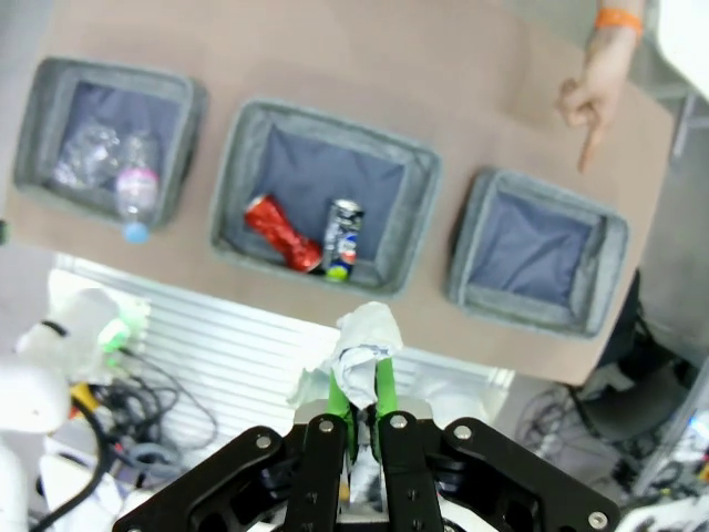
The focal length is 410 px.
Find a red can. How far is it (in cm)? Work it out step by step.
Location: (301, 252)
Edges: (251, 201), (315, 268)
Span in pixels = sqrt((315 - 251)^2 + (268 - 201)^2) = 93 px
Real span ≈ 12.8 cm
Distance from the camera = focal length * real span / span in pixels = 410 * 12.8 / 93 = 56.4 cm
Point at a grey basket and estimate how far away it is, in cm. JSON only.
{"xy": [60, 77], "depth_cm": 47.8}
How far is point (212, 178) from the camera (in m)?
0.576
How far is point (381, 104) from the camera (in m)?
0.568
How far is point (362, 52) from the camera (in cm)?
54.4
